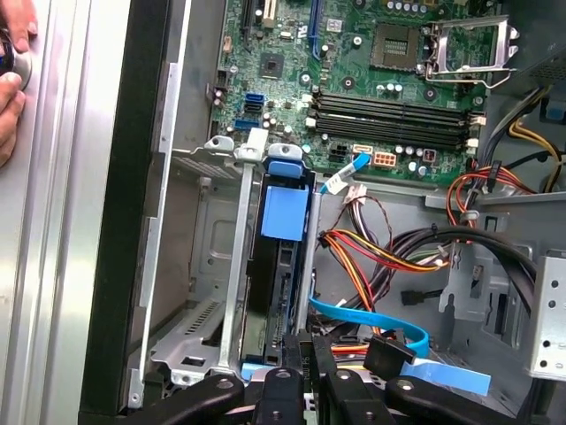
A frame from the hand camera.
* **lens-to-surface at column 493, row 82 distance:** 30.5 centimetres
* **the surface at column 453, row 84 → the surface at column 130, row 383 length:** 34.5 centimetres
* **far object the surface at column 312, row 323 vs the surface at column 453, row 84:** the surface at column 453, row 84
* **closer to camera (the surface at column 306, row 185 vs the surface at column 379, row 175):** the surface at column 306, row 185
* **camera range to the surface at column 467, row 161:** 31.8 centimetres
